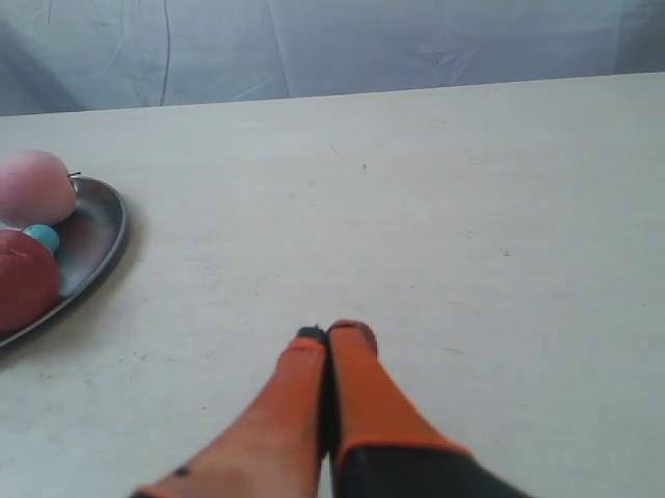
### Give me the depth of pixel [413, 358]. Reply in plain English.
The photo places pixel [413, 358] at a depth of 0.341 m.

### What's the 3D distance pixel [643, 391] to pixel [134, 116]? Reply in plain English.
Taking depth into account, pixel [643, 391] and pixel [134, 116] are 0.673 m apart.

### Which is closest to the camera between pixel [134, 116] and pixel [573, 195]? Reply in plain English.
Of pixel [134, 116] and pixel [573, 195], the shallower in depth is pixel [573, 195].

### What distance is pixel [643, 391] from the camera at? Reply in plain English.
Seen from the camera, pixel [643, 391] lies at a depth of 0.302 m.

